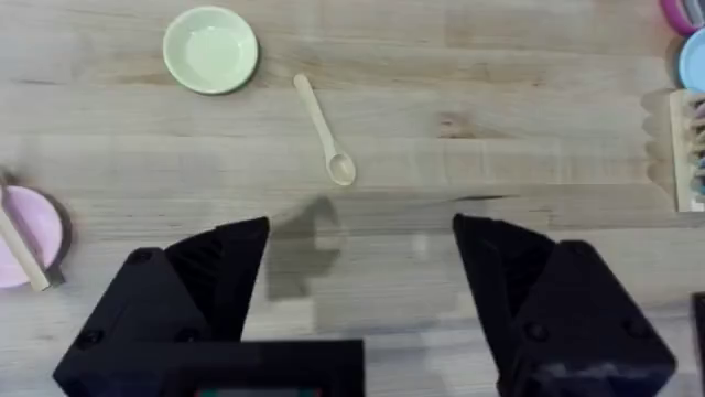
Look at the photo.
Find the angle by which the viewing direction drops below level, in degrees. Approx. 81°
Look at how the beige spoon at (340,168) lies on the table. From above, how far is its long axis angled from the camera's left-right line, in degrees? Approx. 61°
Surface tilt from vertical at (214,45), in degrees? Approx. 89°
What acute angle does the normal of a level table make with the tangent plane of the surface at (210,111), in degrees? Approx. 90°
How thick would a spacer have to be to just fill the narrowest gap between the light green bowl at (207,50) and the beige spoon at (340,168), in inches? Approx. 1.4 inches
